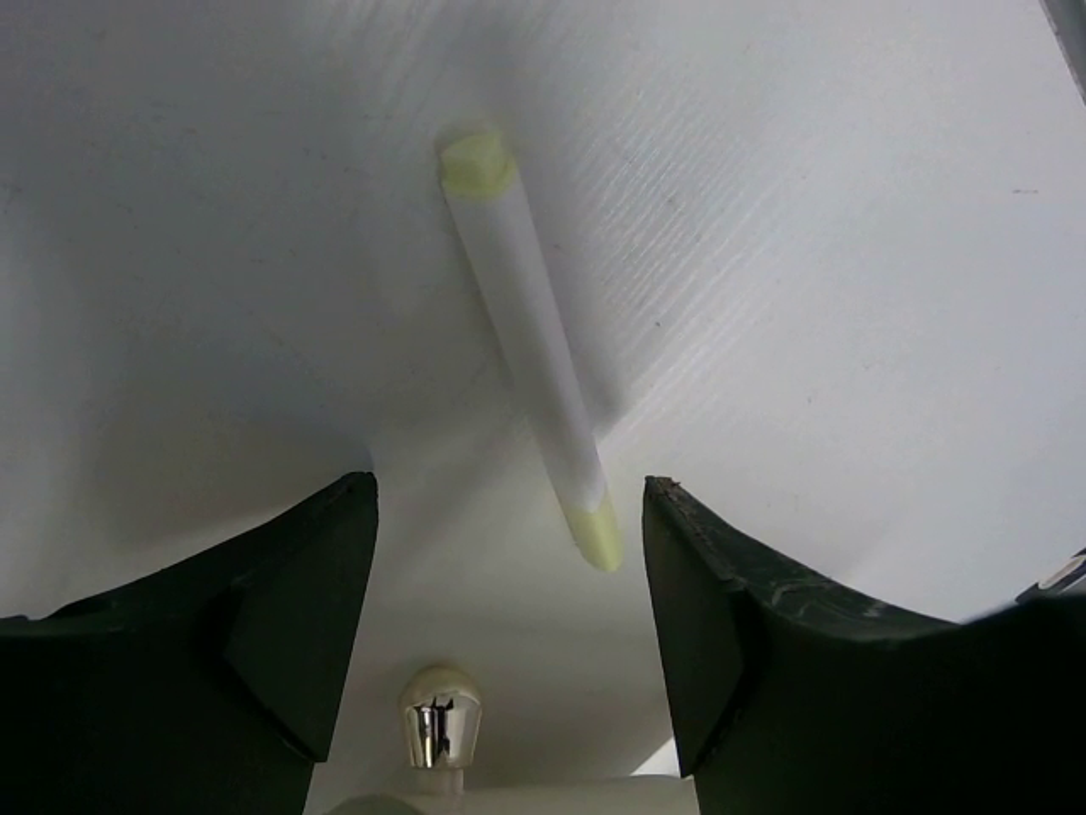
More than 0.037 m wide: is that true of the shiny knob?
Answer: No.
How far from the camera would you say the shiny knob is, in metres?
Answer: 0.202
